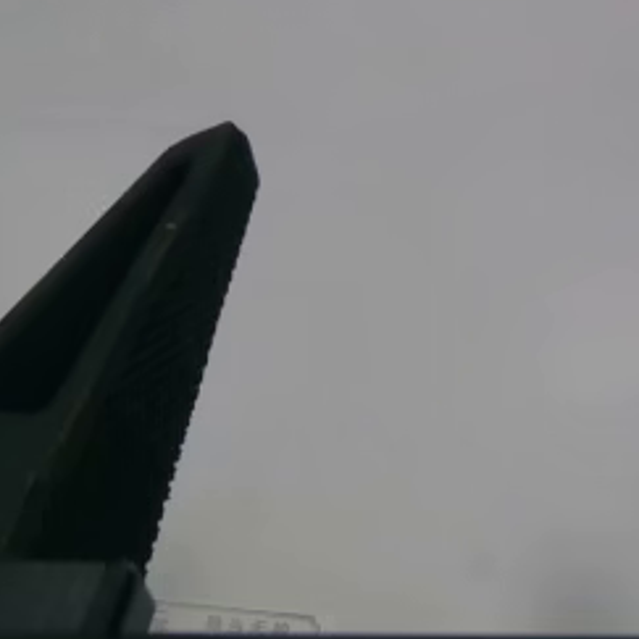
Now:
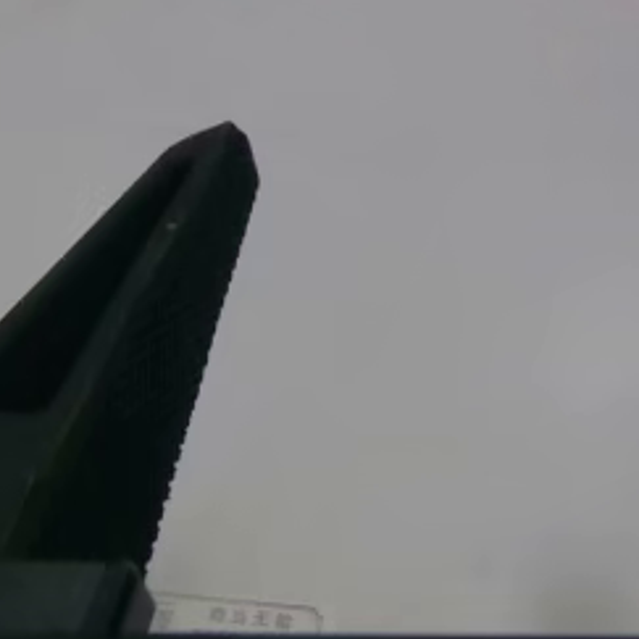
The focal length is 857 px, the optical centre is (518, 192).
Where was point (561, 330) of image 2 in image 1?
[561, 331]
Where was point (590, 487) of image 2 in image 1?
[590, 492]
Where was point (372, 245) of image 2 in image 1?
[370, 246]
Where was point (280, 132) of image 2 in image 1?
[278, 131]
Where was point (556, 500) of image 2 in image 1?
[556, 505]
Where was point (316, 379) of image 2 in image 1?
[314, 382]
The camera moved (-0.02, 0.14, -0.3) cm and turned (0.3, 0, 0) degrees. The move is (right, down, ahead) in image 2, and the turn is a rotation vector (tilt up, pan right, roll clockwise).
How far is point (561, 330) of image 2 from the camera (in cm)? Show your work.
Same point in image 1: (561, 331)
Lens distortion: small
With the camera's turn undone = (561, 331) rotated by (-0.3, 0, 0) degrees = (561, 336)
Parallax in y = 336 - 330 = 6 px, too small to triangulate
Depth ~ 28.0 cm
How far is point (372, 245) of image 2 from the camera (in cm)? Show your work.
Same point in image 1: (370, 246)
Lens distortion: small
With the camera's turn undone = (370, 246) rotated by (-0.3, 0, 0) degrees = (370, 251)
Parallax in y = 251 - 245 = 6 px, too small to triangulate
Depth ~ 29.8 cm
